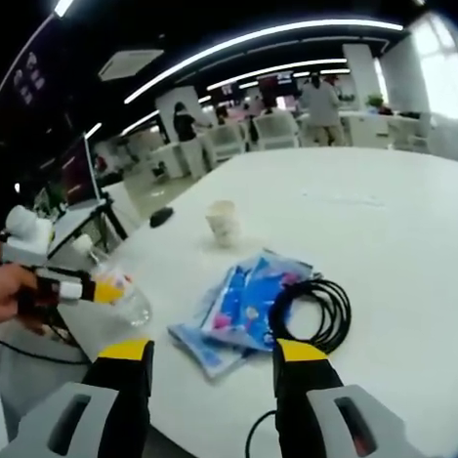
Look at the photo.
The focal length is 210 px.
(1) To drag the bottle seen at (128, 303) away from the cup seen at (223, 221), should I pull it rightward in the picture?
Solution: No.
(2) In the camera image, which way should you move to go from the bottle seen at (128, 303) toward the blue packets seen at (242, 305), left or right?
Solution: Right.
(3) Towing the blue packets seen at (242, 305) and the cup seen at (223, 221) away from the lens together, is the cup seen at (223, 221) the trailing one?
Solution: No.
